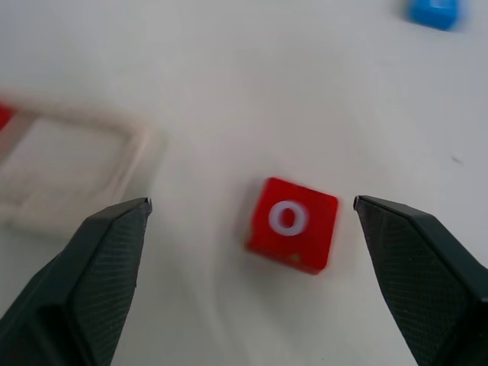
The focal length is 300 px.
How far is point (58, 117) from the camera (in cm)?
14.8
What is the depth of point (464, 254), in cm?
6.4
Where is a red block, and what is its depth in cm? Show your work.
Location: (293, 217)
Opposite edges: (254, 213), (331, 238)
Apparent span = sqrt((331 - 254)^2 + (238 - 213)^2) = 81 px
True span ≈ 3.1 cm
Distance from the camera = focal length * true span / apparent span = 300 * 3.1 / 81 = 11.5 cm
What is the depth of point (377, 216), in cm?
8.9
